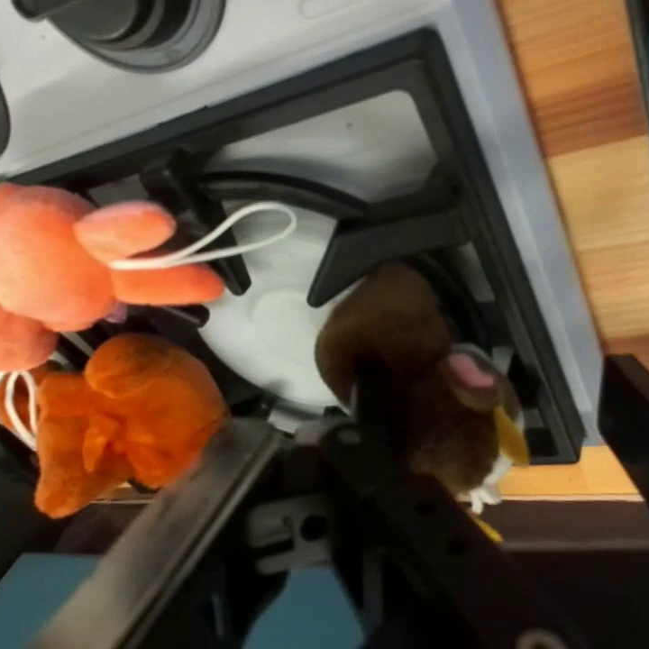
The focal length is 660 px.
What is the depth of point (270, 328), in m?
0.201
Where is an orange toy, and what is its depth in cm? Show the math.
Position in the image: (133, 413)
Edges: (36, 443), (216, 387)
Size in pixels = √((216 − 36)² + (443 − 387)²) = 189 px
Real size ≈ 5.5 cm
Depth = focal length × real size ÷ size in pixels = 660 × 5.5 ÷ 189 = 19.2 cm
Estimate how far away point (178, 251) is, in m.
0.160
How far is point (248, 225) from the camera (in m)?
0.172
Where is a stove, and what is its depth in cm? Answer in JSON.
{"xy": [333, 109], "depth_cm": 14.5}
